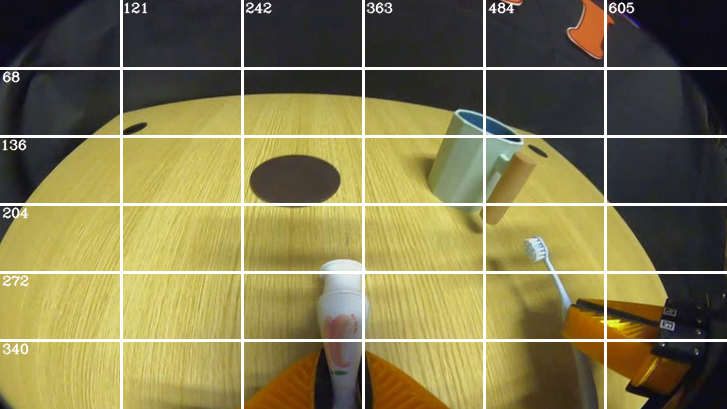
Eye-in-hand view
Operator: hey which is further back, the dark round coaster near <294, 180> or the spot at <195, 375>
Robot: The dark round coaster near <294, 180>
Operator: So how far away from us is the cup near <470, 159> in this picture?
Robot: Approximately 237 millimetres
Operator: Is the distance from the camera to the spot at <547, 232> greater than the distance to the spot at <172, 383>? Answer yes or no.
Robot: Yes
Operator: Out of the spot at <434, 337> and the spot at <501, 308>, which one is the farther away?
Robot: The spot at <501, 308>
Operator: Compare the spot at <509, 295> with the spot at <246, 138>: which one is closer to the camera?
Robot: The spot at <509, 295>
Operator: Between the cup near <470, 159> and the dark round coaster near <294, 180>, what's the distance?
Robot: Approximately 178 millimetres
